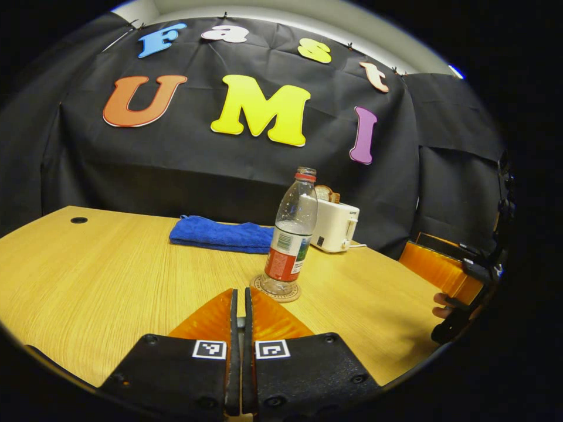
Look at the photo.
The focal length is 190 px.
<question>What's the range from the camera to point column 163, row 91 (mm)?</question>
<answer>Roughly 418mm</answer>
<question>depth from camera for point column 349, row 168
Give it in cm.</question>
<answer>Roughly 70.8cm</answer>
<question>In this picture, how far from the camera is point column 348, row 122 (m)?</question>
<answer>Roughly 0.657m</answer>
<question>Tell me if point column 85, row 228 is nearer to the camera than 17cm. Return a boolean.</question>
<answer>False</answer>
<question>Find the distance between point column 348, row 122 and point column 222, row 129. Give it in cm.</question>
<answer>Roughly 49.7cm</answer>
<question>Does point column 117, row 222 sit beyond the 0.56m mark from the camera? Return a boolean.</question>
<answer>False</answer>
